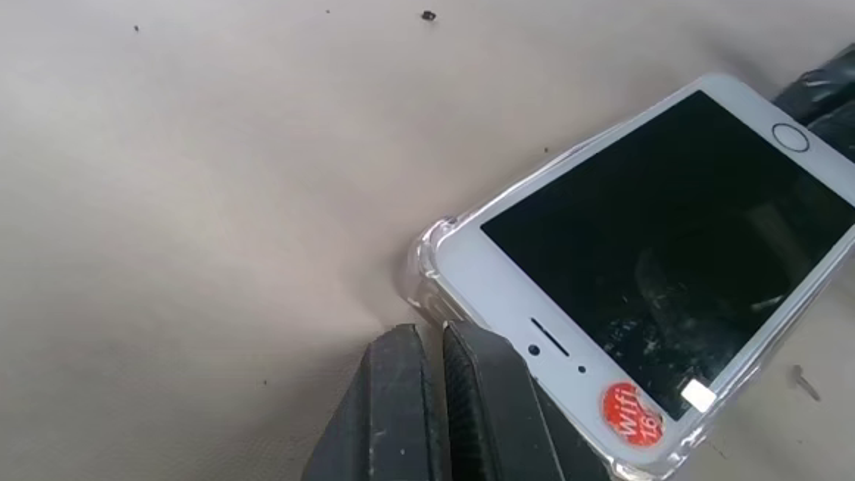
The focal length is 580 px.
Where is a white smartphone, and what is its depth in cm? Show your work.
Location: (643, 268)
Edge pixels: (574, 152), (767, 350)
Size in the image = √((767 - 574)² + (350 - 152)²) = 277 px
True size ≈ 5.6 cm
Depth = focal length × true size / size in the image = 580 × 5.6 / 277 = 11.7 cm
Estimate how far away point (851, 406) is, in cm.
12.0
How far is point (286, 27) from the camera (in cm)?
14.0
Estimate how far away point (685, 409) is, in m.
0.102
